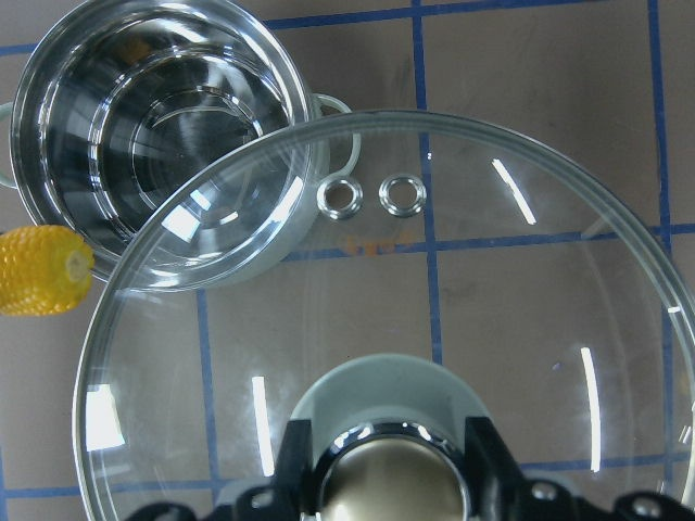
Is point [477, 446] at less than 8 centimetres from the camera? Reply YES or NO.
NO
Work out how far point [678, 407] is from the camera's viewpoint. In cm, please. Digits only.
45.7
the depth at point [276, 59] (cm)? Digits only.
38.0
